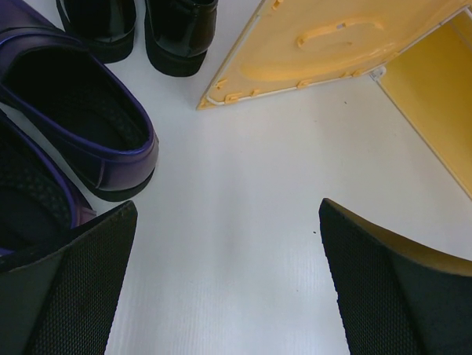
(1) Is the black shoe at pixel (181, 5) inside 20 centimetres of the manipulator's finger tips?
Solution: no
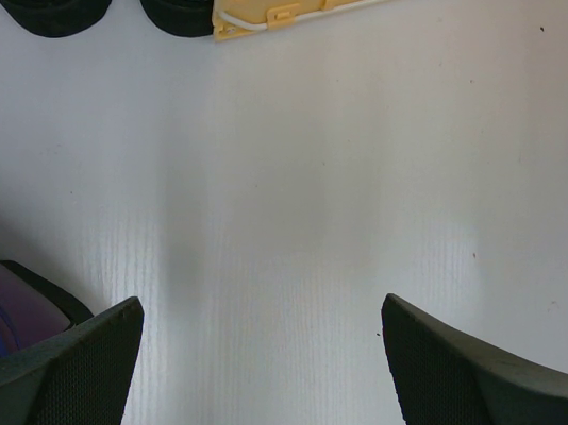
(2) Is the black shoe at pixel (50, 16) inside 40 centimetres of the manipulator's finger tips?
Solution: yes
